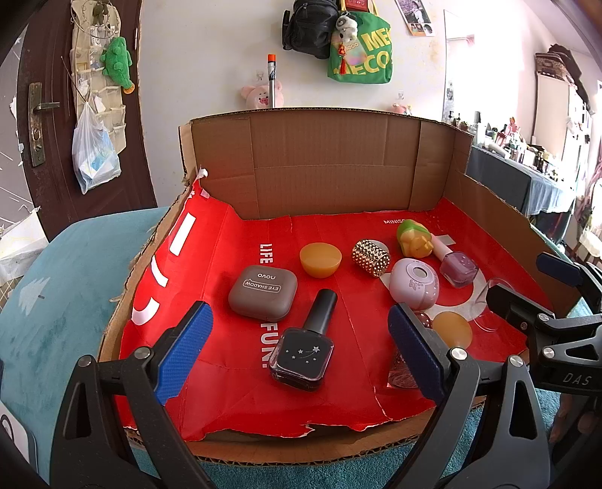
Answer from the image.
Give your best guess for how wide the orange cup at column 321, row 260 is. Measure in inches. Close to 1.4 inches.
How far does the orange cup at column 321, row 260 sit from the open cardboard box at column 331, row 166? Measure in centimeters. Roughly 12.6 centimeters.
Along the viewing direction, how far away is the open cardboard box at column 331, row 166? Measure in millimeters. It's roughly 266 millimeters from the lens.
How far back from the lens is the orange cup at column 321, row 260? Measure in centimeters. It's roughly 20.0 centimeters from the lens.
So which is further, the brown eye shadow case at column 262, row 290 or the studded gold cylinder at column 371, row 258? The studded gold cylinder, by depth.
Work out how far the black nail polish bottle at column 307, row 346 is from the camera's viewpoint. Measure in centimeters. Maybe 12.9 centimeters.
